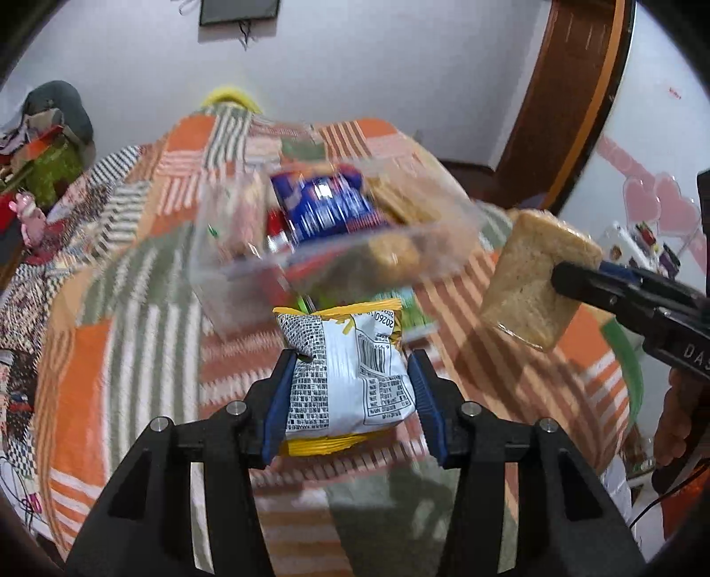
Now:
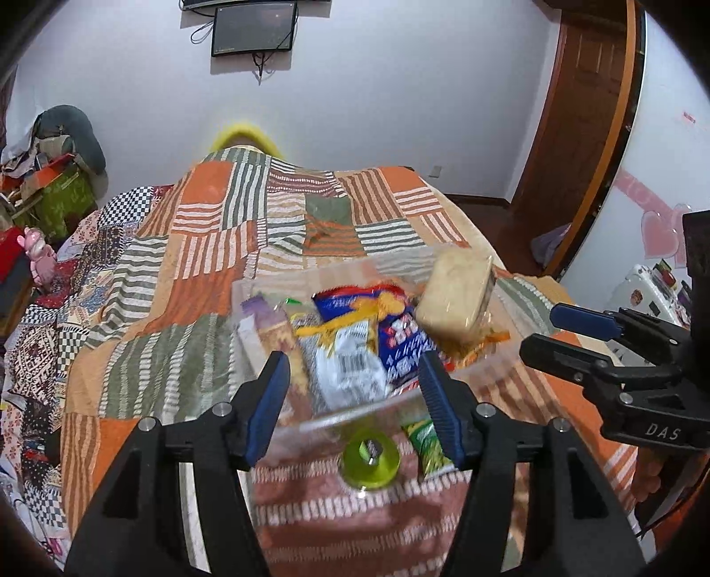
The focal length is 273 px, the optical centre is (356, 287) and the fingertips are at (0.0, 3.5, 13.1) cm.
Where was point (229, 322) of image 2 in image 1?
[201, 229]
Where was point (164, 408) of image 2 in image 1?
[133, 297]
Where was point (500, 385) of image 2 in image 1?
[456, 281]
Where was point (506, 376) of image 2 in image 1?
[462, 272]
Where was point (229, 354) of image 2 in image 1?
[197, 252]
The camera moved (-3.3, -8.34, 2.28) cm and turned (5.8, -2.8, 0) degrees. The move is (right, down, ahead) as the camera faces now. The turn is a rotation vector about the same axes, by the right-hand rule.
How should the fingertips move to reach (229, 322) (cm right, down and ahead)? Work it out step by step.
Same point in image 1: (201, 229)
Lens distortion: too large to triangulate
Depth ~ 29.5 cm
Right of the camera ~ -15.0 cm
Down from the camera ~ 4.2 cm
From the fingertips = (right, down, depth) - fingertips = (-15.0, 4.2, 29.5) - (0.0, 3.5, 13.1) = (-15.0, 0.7, 16.4) cm
Would the fingertips close on that exact spot? no
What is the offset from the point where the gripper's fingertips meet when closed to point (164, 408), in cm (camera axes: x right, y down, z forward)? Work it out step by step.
Same point in image 1: (133, 297)
Lens distortion: too large to triangulate
Depth ~ 19.3 cm
Right of the camera ~ -18.2 cm
Down from the camera ~ 11.5 cm
From the fingertips = (right, down, depth) - fingertips = (-18.2, 11.5, 19.3) - (0.0, 3.5, 13.1) = (-18.2, 8.0, 6.2) cm
Would the fingertips close on that exact spot? no
